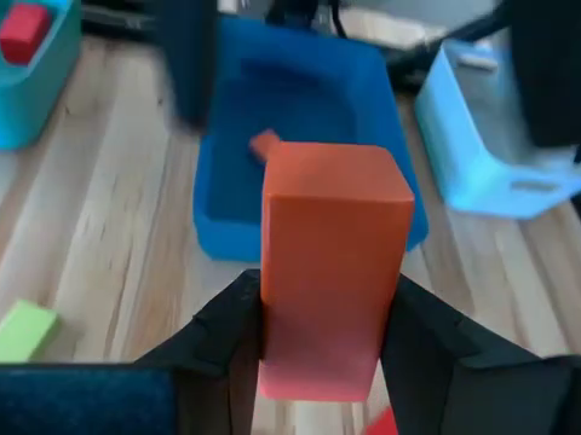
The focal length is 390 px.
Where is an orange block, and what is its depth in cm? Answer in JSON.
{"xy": [337, 192], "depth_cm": 7.8}
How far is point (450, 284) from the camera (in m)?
0.366
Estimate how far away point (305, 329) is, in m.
0.090
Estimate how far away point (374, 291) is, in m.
0.085
